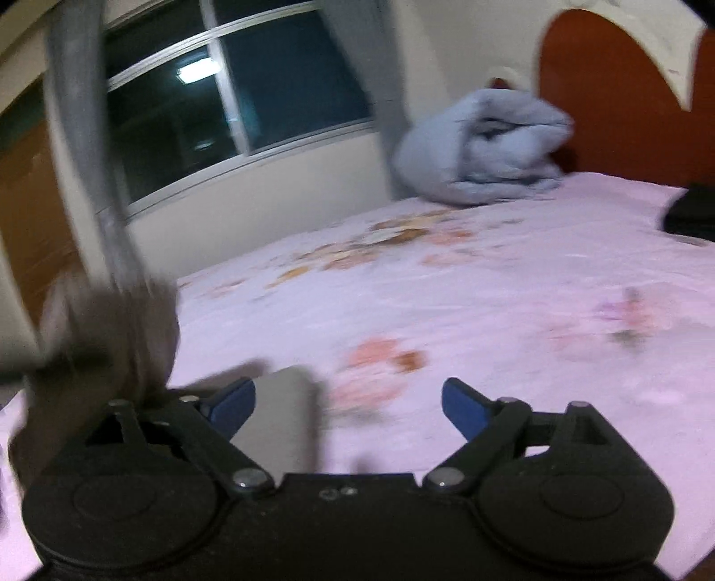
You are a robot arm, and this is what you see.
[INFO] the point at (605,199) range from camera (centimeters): 61.0
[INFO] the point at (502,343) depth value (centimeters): 27.9
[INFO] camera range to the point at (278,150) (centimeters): 168.8
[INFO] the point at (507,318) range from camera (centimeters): 31.1
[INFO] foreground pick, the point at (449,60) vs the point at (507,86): point at (507,86)
